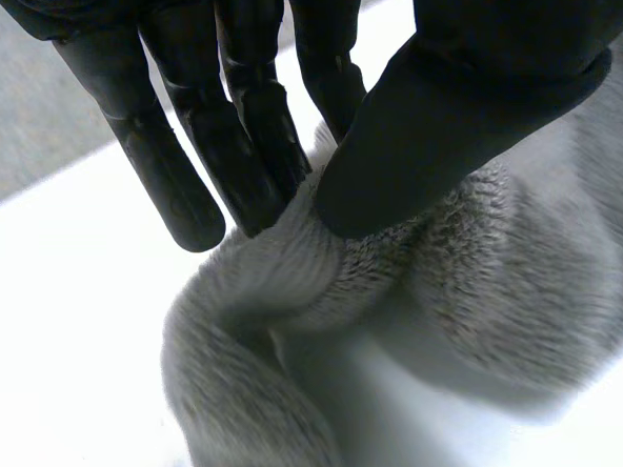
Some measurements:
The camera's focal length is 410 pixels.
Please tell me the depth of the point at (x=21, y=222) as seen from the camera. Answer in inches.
21.0 in.
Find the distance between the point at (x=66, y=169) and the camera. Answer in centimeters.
60.8 cm.
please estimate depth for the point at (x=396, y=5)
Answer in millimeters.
677 mm.
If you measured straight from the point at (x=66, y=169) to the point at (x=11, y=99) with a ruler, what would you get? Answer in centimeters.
11.0 cm.
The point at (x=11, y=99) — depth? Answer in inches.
21.8 in.
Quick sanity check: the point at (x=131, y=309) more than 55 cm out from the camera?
Nope.
